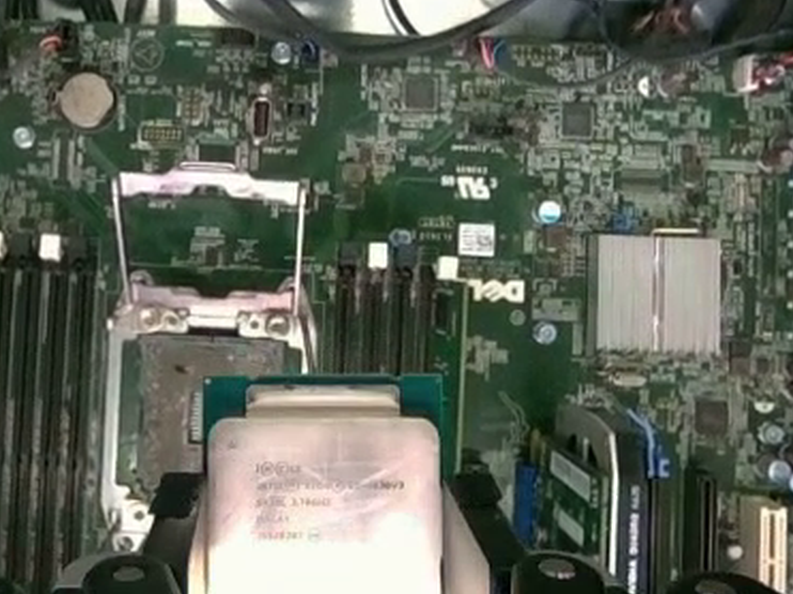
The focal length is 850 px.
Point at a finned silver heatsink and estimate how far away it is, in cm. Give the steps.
Location: (657, 283)
Endpoints: (593, 295), (721, 295)
Span in the image = 721 − 593 = 128 px
Actual span ≈ 4.5 cm
Distance = focal length × actual span ÷ span in the image = 850 × 4.5 ÷ 128 = 29.9 cm
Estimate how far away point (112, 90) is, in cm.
31.3
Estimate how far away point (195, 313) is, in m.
0.301
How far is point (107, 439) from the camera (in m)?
0.305
